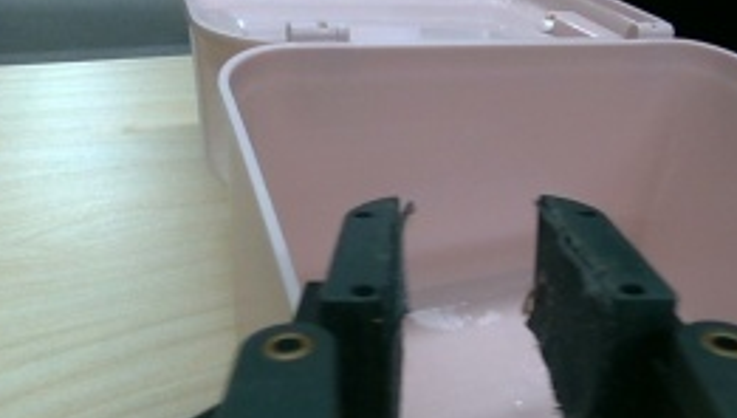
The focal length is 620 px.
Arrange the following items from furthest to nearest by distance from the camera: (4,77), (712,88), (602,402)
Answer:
(4,77) → (712,88) → (602,402)

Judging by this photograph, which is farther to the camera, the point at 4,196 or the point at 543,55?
the point at 4,196

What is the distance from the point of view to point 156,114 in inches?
14.97

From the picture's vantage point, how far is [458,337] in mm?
272

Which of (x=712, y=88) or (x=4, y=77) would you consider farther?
(x=4, y=77)

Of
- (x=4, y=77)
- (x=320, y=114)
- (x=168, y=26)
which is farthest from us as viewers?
(x=168, y=26)

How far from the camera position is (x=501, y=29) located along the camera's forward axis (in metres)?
0.333

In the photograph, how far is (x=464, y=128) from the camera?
0.237 m

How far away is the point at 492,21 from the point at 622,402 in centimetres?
30.2

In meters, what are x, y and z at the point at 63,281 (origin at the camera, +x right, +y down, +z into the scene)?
(-0.131, 0.031, 0.276)

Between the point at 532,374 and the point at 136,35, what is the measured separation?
1.763 metres

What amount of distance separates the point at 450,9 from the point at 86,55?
1540 millimetres

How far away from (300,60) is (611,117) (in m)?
0.142

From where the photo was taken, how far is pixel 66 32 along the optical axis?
1.733 meters

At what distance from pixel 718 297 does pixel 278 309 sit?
23.1 cm

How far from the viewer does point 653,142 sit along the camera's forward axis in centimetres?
27.5

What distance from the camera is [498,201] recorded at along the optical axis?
0.271 metres

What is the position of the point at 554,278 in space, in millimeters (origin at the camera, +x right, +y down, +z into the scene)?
(29, 11, 93)

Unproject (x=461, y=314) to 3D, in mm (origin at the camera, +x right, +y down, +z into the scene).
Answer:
(44, 49, 281)

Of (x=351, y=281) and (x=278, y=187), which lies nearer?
(x=351, y=281)

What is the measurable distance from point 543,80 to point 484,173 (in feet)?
0.149

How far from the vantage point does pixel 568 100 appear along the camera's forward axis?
0.806ft

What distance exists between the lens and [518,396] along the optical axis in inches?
9.98
